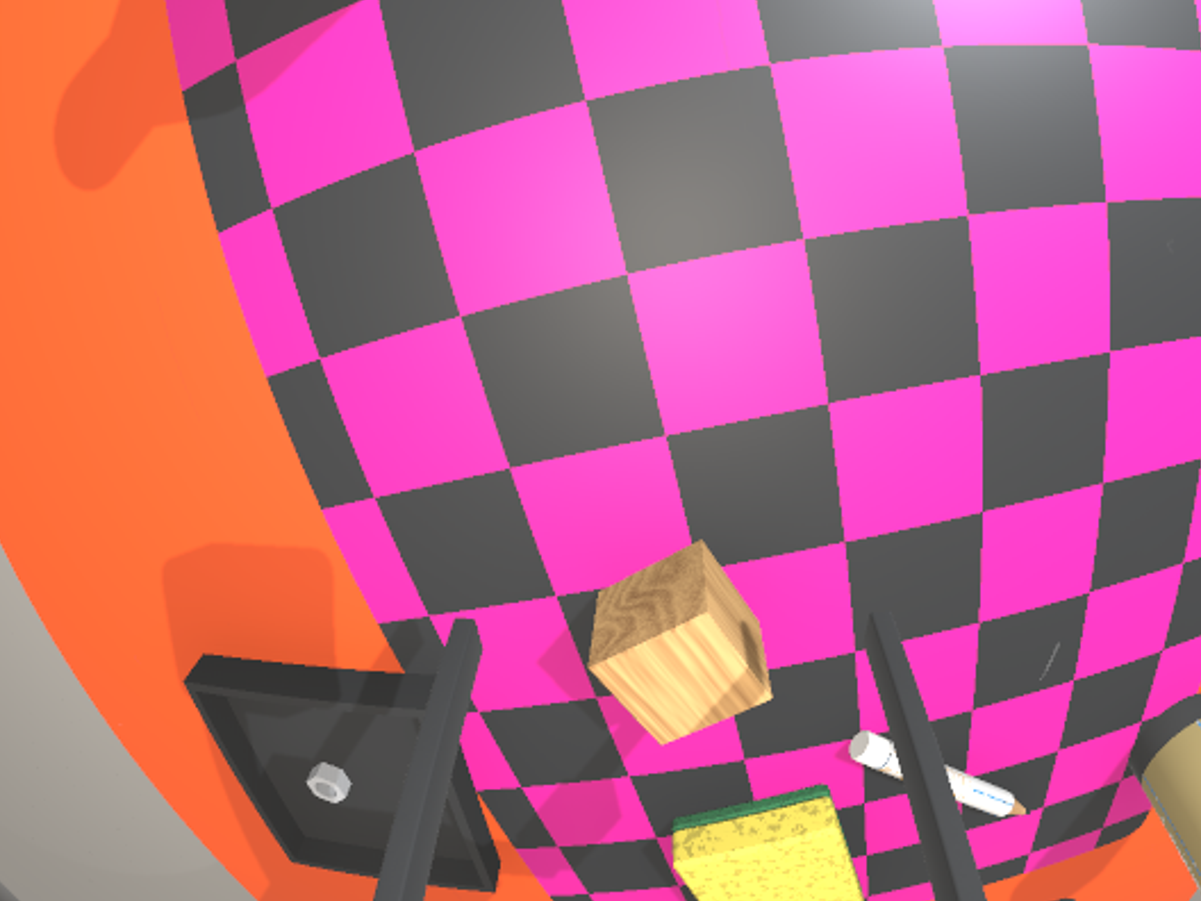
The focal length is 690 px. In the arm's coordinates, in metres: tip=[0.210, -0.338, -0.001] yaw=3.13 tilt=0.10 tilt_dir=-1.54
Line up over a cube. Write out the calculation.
Cube: pixel (678, 645)
Where the gripper would land: (671, 503)
Error right in the image ≈ 0.001 m
Error up in the image ≈ -0.021 m
Image right, in the arm's axes = (cos(yaw), sin(yaw)) = (cos(3.13), sin(3.13)) = (-1.000, 0.012)
Image up, in the arm's axes = (-sin(yaw), cos(yaw)) = (-0.012, -1.000)
Move = error right × image right + error up × image up = 0.001 × (-1.000, 0.012) + (-0.021) × (-0.012, -1.000) = (-0.001, 0.021) m
New position = tip + move = (0.210, -0.338) + (-0.001, 0.021) = (0.209, -0.317) m
Distance to move = √((-0.001)² + 0.021²) = 0.021 m
Lined up already (within 0.02 m)? 0.021 ≥ 0.02, so no
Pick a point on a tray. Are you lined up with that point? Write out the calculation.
Tray: pixel (342, 742)
Where the gripper would land: (671, 503)
Error right in the image ≈ -0.135 m
Error up in the image ≈ -0.108 m
Image right, in the arm's axes = (cos(yaw), sin(yaw)) = (cos(3.13), sin(3.13)) = (-1.000, 0.012)
Image up, in the arm's axes = (-sin(yaw), cos(yaw)) = (-0.012, -1.000)
Move = error right × image right + error up × image up = -0.135 × (-1.000, 0.012) + (-0.108) × (-0.012, -1.000) = (0.136, 0.106) m
New position = tip + move = (0.210, -0.338) + (0.136, 0.106) = (0.346, -0.232) m
Distance to move = √(0.136² + 0.106²) = 0.172 m
Lined up (within 0.02 m)? 0.172 ≥ 0.02, so no
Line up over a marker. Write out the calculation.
Marker: pixel (963, 783)
Where the gripper would land: (671, 503)
Error right in the image ≈ 0.117 m
Error up in the image ≈ -0.128 m
Image right, in the arm's axes = (cos(yaw), sin(yaw)) = (cos(3.13), sin(3.13)) = (-1.000, 0.012)
Image up, in the arm's axes = (-sin(yaw), cos(yaw)) = (-0.012, -1.000)
Move = error right × image right + error up × image up = 0.117 × (-1.000, 0.012) + (-0.128) × (-0.012, -1.000) = (-0.115, 0.129) m
New position = tip + move = (0.210, -0.338) + (-0.115, 0.129) = (0.095, -0.209) m
Distance to move = √((-0.115)² + 0.129²) = 0.173 m
Lined up already (within 0.02 m)? 0.173 ≥ 0.02, so no
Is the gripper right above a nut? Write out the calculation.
Nut: pixel (328, 783)
Where the gripper would land: (671, 503)
Error right in the image ≈ -0.145 m
Error up in the image ≈ -0.126 m
Image right, in the arm's axes = (cos(yaw), sin(yaw)) = (cos(3.13), sin(3.13)) = (-1.000, 0.012)
Image up, in the arm's axes = (-sin(yaw), cos(yaw)) = (-0.012, -1.000)
Move = error right × image right + error up × image up = -0.145 × (-1.000, 0.012) + (-0.126) × (-0.012, -1.000) = (0.147, 0.124) m
New position = tip + move = (0.210, -0.338) + (0.147, 0.124) = (0.357, -0.214) m
Distance to move = √(0.147² + 0.124²) = 0.192 m
Lined up (within 0.02 m)? 0.192 ≥ 0.02, so no
